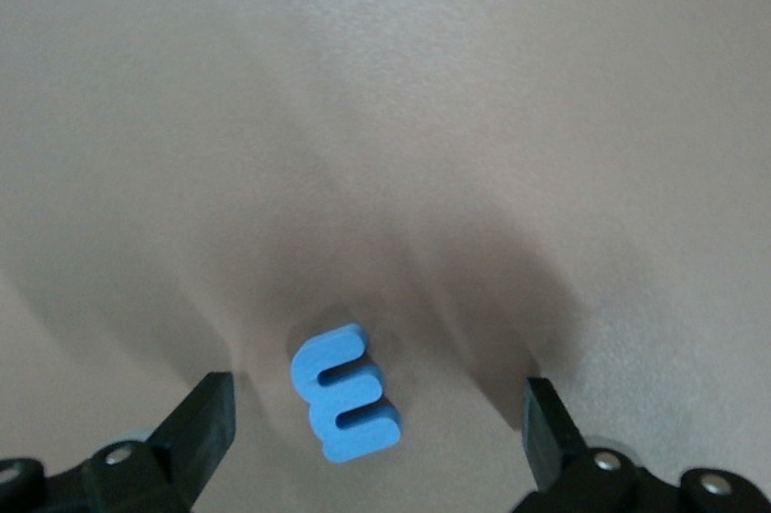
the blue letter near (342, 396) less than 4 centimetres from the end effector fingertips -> yes
